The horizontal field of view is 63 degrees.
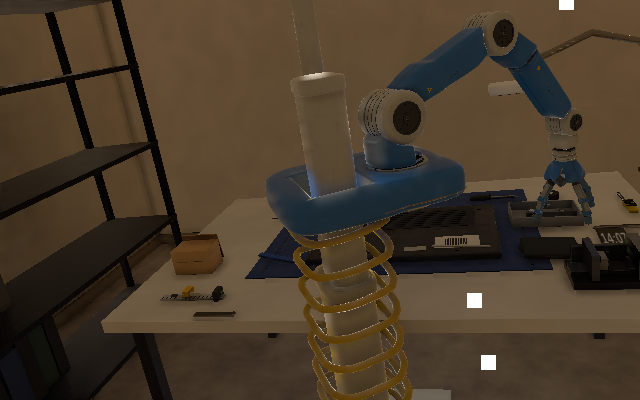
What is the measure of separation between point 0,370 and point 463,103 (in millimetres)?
2895

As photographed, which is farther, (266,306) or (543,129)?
(543,129)

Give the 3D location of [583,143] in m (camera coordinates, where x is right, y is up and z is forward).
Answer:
(1.664, 0.357, 3.320)

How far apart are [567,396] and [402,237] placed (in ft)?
3.12

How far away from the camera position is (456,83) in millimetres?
3373

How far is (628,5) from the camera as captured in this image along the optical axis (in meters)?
3.01

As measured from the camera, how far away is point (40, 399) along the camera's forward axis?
2.40 metres

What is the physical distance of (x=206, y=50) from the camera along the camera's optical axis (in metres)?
3.68

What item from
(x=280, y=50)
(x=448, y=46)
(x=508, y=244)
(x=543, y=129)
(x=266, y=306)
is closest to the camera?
(x=448, y=46)

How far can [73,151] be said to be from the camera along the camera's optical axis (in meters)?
3.44

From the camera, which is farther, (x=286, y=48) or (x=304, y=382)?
(x=286, y=48)

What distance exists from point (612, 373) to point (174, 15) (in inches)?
130.86

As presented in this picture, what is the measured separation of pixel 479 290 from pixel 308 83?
0.78 m

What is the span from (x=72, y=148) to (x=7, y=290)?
4.066 ft

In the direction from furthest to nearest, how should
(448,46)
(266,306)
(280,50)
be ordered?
(280,50), (266,306), (448,46)

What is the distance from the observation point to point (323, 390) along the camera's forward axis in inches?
52.54

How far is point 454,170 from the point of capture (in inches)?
42.97

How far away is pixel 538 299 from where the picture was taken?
1349mm

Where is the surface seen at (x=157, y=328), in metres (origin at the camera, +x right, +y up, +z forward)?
(-0.482, -0.381, 1.560)

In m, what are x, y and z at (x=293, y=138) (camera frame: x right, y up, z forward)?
(-0.189, 0.440, 3.757)

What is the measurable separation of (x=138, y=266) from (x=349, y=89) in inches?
79.99

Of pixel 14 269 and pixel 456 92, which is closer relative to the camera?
pixel 14 269

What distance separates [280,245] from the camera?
1942 mm
